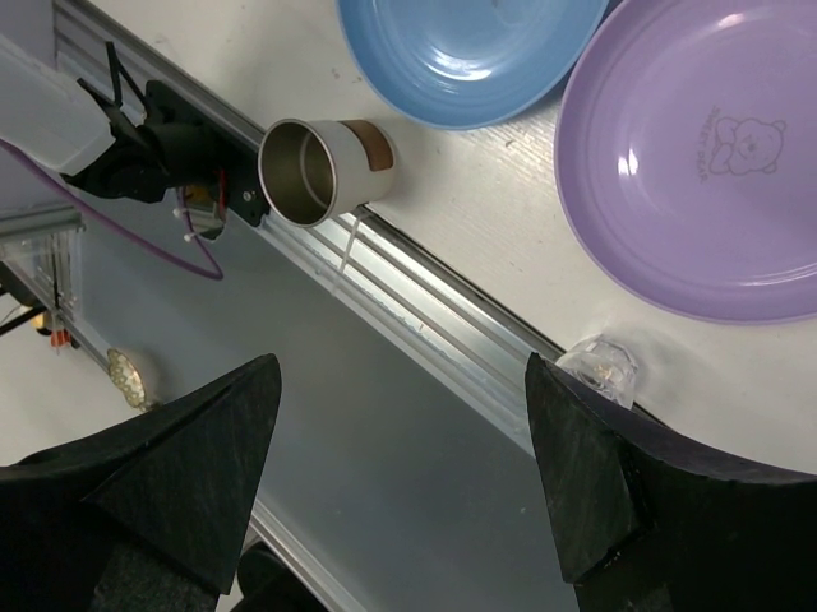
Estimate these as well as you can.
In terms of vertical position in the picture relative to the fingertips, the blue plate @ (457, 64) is further up.
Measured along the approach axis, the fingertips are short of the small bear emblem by 6.5 inches.
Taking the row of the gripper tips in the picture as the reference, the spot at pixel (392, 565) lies below it.
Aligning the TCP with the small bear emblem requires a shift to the right.
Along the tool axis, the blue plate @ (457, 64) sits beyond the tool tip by 10.7 inches.
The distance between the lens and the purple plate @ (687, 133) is 11.4 inches.
